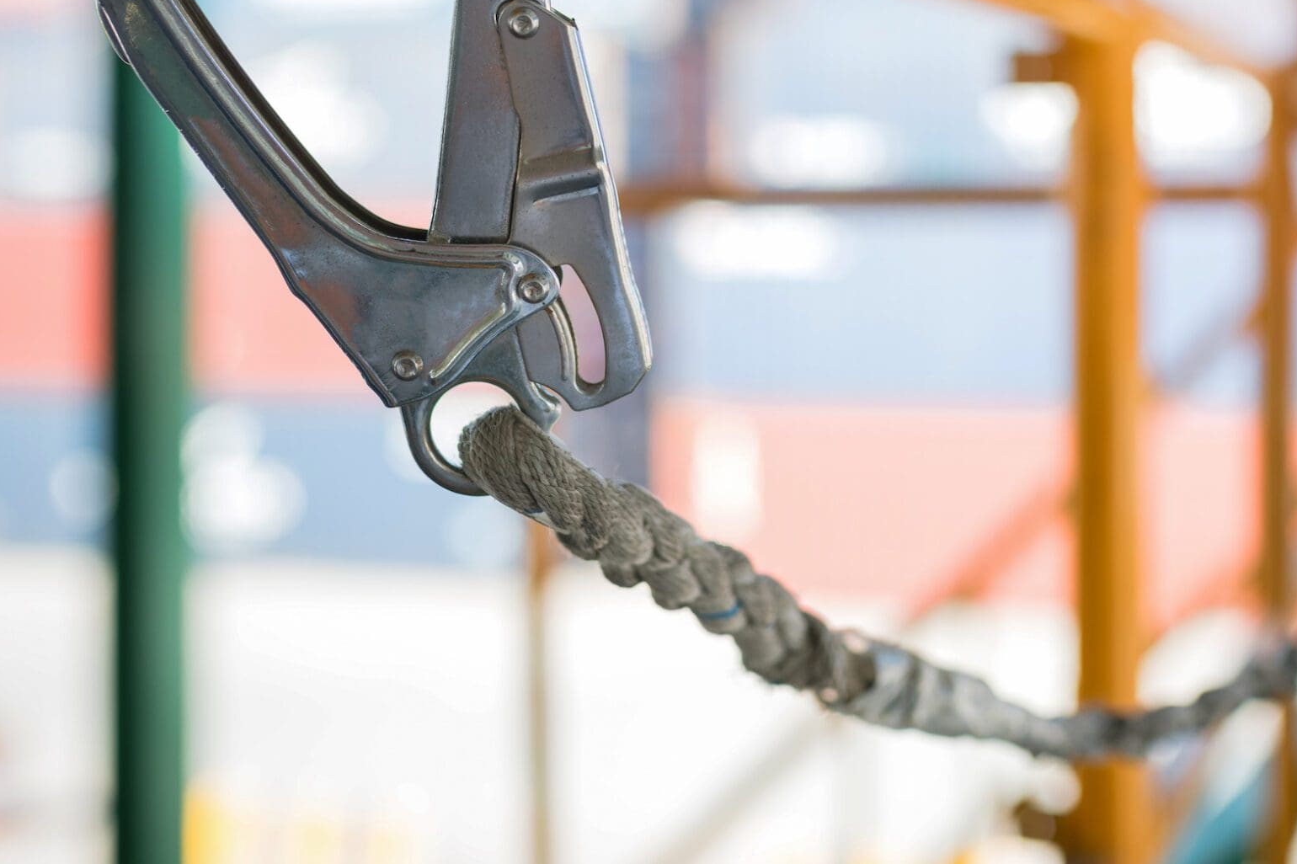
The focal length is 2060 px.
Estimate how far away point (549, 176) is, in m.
0.491
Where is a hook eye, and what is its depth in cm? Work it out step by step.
Position in the image: (432, 446)
Endpoints: (410, 453), (547, 398)
Size in pixels = √((547 − 410)² + (453 − 398)²) = 148 px
True size ≈ 3.5 cm
Distance from the camera = focal length × true size / size in pixels = 2060 × 3.5 / 148 = 48.7 cm
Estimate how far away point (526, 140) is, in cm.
49.2
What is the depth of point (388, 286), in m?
0.490
